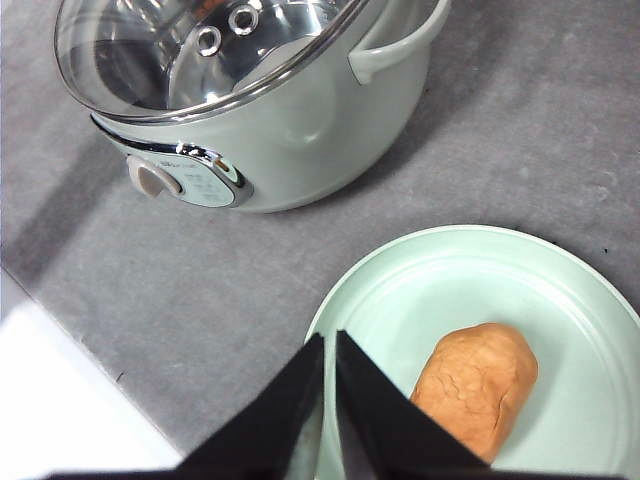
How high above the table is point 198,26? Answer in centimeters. about 5.4 centimetres
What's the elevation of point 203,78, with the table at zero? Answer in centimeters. about 3.9 centimetres
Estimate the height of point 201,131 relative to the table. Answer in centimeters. about 12.1 centimetres
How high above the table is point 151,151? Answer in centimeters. about 11.1 centimetres
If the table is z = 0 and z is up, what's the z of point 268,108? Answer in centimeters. about 12.1 centimetres
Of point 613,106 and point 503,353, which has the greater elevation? point 503,353
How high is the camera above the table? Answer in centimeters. about 30.1 centimetres
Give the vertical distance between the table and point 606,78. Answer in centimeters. about 0.0 centimetres
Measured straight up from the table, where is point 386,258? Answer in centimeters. about 2.1 centimetres
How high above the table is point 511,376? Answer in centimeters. about 5.5 centimetres
